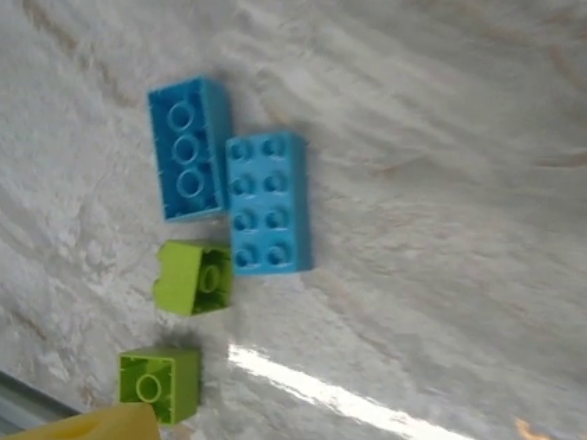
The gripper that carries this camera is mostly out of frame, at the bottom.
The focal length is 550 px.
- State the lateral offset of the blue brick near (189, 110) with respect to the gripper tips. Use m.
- left: 0.086 m
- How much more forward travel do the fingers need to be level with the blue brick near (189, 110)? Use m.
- 0.182 m
